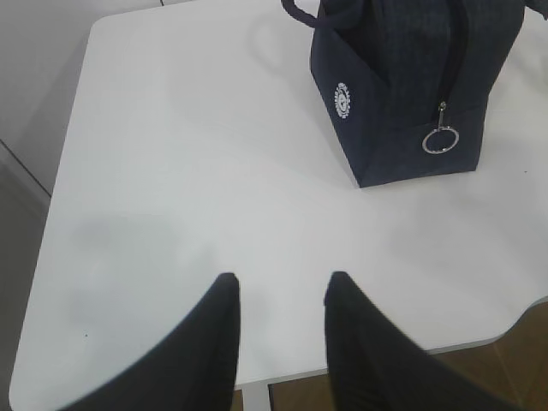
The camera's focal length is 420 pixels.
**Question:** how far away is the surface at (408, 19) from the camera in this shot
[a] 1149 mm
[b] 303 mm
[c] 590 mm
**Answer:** b

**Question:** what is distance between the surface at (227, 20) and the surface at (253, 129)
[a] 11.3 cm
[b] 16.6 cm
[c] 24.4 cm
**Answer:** c

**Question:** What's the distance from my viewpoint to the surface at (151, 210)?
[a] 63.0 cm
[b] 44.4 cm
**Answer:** b

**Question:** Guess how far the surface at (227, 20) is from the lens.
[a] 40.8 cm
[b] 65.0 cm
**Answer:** b

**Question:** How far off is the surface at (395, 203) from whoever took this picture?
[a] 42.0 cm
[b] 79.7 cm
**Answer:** a

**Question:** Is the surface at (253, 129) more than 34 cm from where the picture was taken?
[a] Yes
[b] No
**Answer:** a

